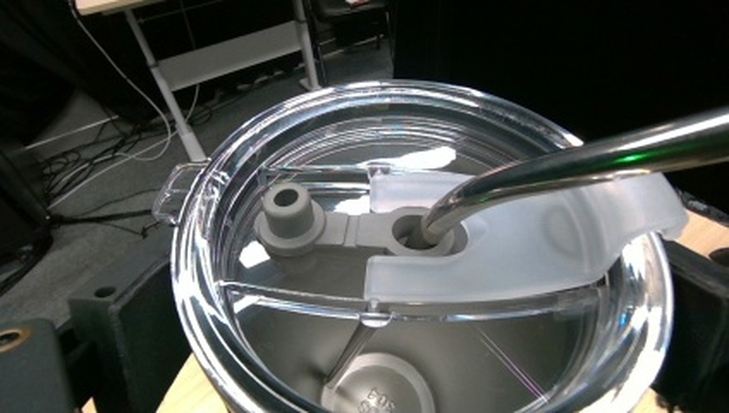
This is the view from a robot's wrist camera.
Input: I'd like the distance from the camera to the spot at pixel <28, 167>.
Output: 1628 millimetres
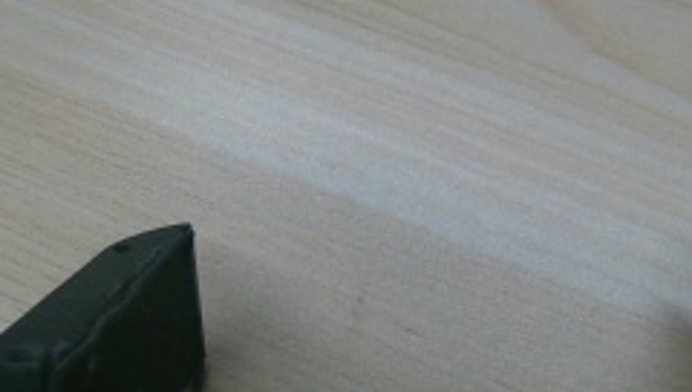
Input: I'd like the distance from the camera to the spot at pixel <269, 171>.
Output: 122 millimetres
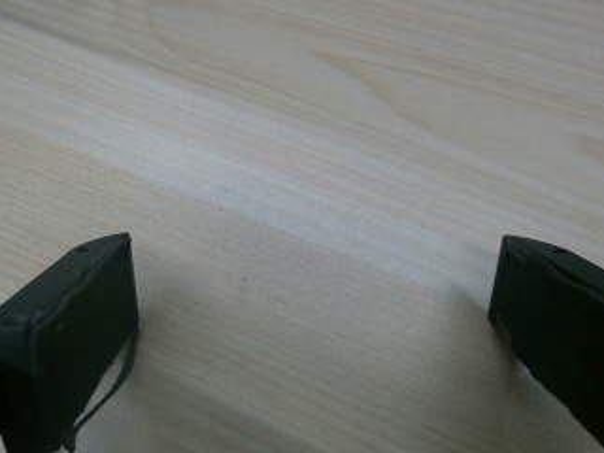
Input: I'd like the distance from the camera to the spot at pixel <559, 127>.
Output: 136 millimetres
